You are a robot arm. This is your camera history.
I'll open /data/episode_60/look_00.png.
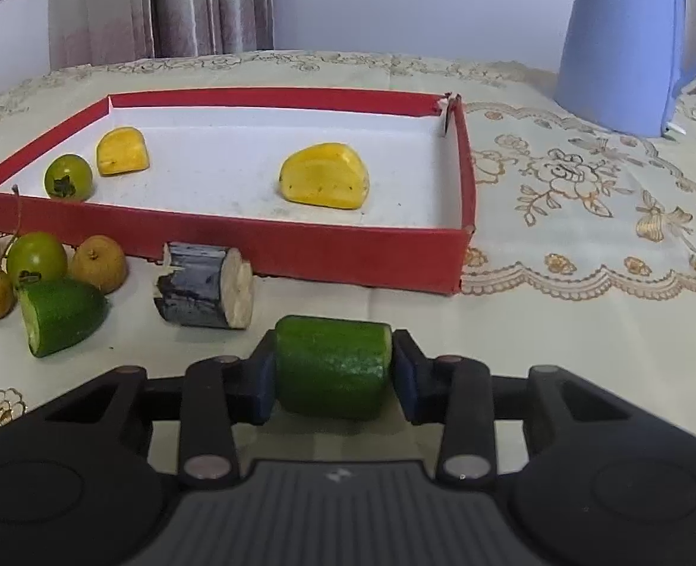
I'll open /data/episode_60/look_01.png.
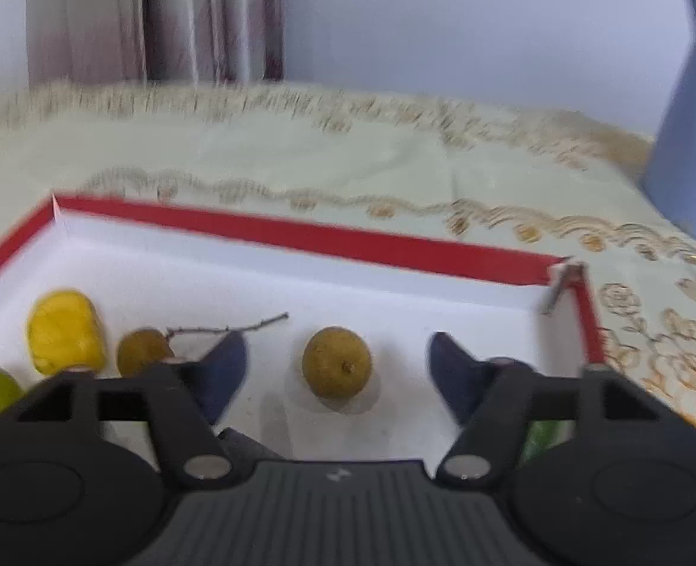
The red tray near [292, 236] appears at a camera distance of 22.9 centimetres.
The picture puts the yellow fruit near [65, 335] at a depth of 17.0 centimetres.
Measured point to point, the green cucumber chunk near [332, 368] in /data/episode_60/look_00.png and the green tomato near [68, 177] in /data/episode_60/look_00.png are 22.5 centimetres apart.
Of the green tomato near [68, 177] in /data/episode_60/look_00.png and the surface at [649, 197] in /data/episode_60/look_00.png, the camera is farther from the surface at [649, 197] in /data/episode_60/look_00.png.
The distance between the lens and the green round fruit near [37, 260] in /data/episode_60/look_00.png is 17.6 centimetres.
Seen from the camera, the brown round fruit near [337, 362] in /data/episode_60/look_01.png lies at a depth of 17.5 centimetres.
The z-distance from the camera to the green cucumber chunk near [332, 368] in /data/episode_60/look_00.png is 12.2 centimetres.
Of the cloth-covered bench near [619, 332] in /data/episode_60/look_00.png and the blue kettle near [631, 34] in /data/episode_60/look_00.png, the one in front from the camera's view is the cloth-covered bench.
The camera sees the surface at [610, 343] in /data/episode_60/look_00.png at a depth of 17.6 centimetres.
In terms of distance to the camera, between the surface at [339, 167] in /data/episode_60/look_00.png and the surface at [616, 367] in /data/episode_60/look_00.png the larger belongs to the surface at [339, 167] in /data/episode_60/look_00.png.
